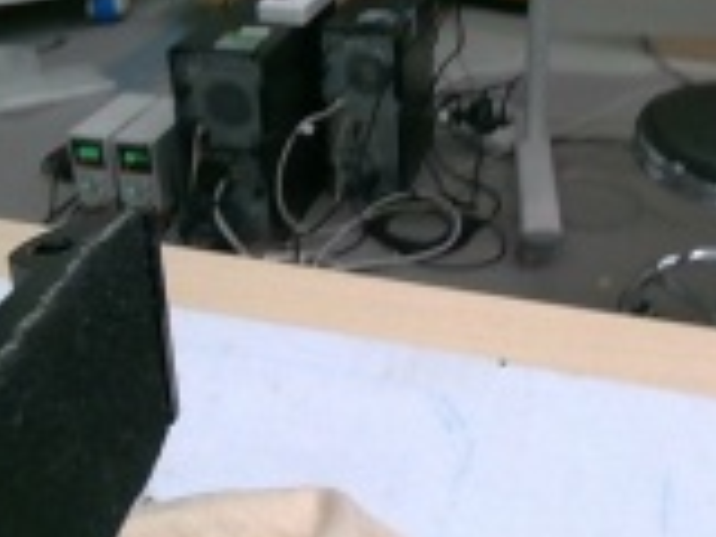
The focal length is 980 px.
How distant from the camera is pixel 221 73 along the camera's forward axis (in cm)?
164.5

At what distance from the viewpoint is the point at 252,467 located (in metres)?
0.361

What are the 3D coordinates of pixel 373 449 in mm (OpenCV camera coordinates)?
(7, 66, 365)

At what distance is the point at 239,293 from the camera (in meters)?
0.481

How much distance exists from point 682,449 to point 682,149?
31.75 inches

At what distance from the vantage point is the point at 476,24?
2930 mm

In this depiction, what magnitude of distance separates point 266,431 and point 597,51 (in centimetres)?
252.7

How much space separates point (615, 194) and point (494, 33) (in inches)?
41.02

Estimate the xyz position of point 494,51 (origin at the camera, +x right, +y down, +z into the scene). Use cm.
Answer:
(39.2, -62.0, 272.8)

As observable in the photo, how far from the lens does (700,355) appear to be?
0.432 meters

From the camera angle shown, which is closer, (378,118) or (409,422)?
(409,422)

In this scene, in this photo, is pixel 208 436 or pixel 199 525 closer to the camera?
pixel 199 525

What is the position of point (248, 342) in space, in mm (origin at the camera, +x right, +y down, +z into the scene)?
(-46, 31, 425)

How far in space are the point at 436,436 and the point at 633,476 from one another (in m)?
0.074

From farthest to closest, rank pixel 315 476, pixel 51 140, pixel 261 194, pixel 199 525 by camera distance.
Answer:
pixel 51 140 > pixel 261 194 > pixel 315 476 > pixel 199 525

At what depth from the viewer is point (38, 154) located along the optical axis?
2229 millimetres

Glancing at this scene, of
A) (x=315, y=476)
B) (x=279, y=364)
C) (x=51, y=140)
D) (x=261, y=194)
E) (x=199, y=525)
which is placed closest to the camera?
(x=199, y=525)

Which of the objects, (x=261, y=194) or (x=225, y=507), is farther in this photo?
(x=261, y=194)

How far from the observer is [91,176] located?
1.902 meters

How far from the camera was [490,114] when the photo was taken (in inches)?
89.09

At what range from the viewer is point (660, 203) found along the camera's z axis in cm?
192.6

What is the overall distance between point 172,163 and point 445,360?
1.476 meters

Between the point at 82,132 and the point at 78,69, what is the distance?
34.75 inches
